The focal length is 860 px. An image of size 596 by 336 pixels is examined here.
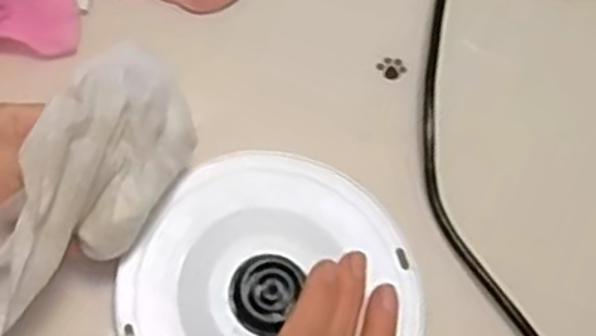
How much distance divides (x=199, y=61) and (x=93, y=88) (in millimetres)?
102

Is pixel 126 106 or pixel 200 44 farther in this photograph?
pixel 200 44

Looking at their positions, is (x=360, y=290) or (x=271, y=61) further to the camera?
(x=271, y=61)

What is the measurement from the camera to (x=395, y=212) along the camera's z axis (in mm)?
434

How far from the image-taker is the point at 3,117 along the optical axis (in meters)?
0.357

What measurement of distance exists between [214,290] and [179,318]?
0.020 meters

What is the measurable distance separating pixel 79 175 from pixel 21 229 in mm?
32

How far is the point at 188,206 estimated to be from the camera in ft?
1.333

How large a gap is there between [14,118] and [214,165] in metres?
0.100

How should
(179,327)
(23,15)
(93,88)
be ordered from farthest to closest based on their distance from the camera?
(23,15) → (179,327) → (93,88)

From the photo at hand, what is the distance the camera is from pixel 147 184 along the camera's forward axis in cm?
37.2

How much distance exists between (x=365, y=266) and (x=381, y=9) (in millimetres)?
152

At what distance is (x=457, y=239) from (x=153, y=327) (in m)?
0.153

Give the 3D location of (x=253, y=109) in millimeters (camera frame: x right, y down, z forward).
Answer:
(-23, -29, 437)

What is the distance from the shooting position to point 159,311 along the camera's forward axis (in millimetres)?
396

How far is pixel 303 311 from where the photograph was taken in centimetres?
37.8

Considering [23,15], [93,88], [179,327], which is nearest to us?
[93,88]

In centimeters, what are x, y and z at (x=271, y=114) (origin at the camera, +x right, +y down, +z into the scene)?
(-1.4, -2.7, 44.0)

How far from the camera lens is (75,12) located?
449 millimetres

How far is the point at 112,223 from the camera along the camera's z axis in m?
0.370

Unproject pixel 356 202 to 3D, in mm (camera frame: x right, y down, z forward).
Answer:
(27, 16, 426)

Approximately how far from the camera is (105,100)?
0.350 metres

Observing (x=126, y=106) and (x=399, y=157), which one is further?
(x=399, y=157)
